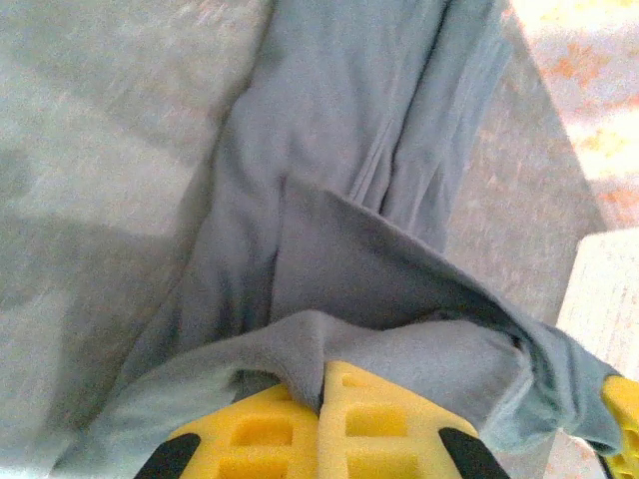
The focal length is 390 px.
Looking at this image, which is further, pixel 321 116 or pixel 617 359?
pixel 617 359

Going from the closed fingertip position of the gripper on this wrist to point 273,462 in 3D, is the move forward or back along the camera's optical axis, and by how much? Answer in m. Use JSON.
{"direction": "back", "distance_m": 0.036}

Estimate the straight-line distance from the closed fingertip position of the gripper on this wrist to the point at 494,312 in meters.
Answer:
0.127

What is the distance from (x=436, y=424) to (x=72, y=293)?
0.173 meters

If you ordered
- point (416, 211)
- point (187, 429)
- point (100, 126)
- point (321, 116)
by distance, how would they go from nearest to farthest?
point (187, 429) → point (100, 126) → point (321, 116) → point (416, 211)

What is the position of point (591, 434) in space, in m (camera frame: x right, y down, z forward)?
(0.147, 0.103, 0.207)

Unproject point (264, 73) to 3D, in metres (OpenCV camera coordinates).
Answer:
(-0.029, -0.096, 0.224)

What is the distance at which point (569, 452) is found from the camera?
2.182ft

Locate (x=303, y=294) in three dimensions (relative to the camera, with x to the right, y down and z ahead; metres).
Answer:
(-0.006, 0.030, 0.220)

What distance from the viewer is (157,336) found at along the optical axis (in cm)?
19.7

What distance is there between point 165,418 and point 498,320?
15.5cm

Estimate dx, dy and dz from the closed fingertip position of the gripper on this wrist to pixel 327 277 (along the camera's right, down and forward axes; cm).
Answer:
(0.6, -1.4, 12.6)

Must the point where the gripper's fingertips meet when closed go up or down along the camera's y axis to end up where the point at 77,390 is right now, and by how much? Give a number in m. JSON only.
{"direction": "down", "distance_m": 0.036}

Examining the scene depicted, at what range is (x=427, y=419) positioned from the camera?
0.217 feet

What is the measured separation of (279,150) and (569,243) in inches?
20.93

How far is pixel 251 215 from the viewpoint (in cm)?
22.0

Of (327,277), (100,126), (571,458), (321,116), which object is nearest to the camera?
(100,126)

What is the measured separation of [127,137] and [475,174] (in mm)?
319

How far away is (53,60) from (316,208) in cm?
14.1

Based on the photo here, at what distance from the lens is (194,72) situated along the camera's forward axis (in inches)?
7.86

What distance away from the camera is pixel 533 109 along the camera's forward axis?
449 millimetres

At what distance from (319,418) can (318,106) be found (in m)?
0.218

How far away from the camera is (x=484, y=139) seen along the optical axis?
38.8 centimetres

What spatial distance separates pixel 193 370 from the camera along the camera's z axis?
130mm

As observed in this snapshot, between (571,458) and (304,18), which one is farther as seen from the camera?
(571,458)

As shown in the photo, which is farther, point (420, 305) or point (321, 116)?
point (321, 116)

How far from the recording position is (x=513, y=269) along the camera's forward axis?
0.468 meters
